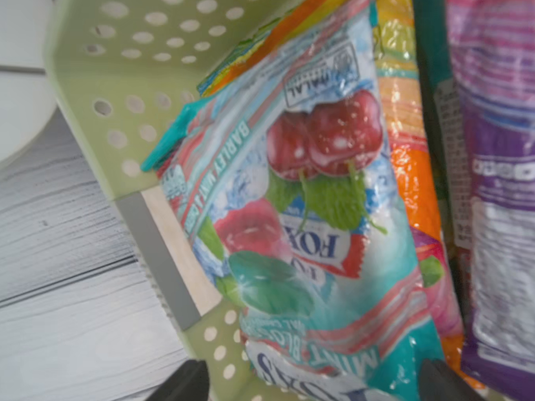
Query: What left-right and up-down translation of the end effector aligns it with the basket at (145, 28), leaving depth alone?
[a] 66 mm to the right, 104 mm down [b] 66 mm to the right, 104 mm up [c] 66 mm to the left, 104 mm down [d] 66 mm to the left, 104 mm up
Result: d
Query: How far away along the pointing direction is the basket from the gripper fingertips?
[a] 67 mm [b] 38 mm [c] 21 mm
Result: a
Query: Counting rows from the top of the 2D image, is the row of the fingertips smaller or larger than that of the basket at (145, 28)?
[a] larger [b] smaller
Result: a
